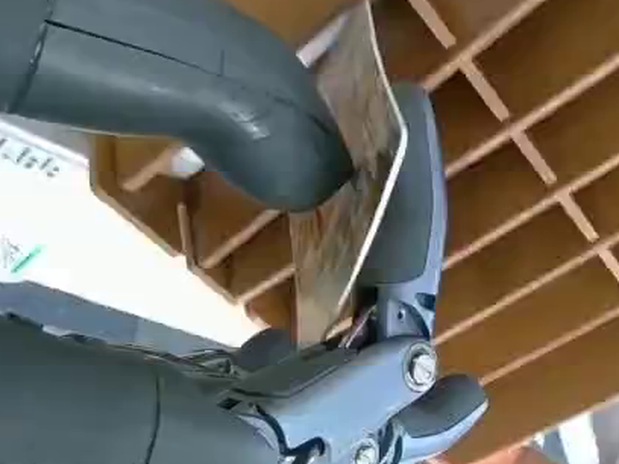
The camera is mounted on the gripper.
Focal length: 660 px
**Question:** What is the distance between the camera and pixel (x=329, y=47), in metres? Tell me briefly.
**Answer:** Somewhere near 0.162 m.

**Question:** Please compute the straight-line distance between pixel (x=513, y=5) and pixel (x=75, y=158). In metres, please. Tell me briefly.
**Answer:** Approximately 0.153 m.

**Question:** What's the difference between how far pixel (x=528, y=411) is and how far pixel (x=612, y=141) is from the camera, in metres? Tell me briefly.
**Answer:** By about 0.062 m.

**Question:** depth of pixel (x=75, y=158)
In metres, please. Answer in a sentence.
**Answer:** Pixel (x=75, y=158) sits about 0.231 m away.

**Question:** Measure how far pixel (x=612, y=141) and pixel (x=516, y=261) are from each other. In metres, please. Tell me briefly.
**Answer:** Straight line: 0.050 m.

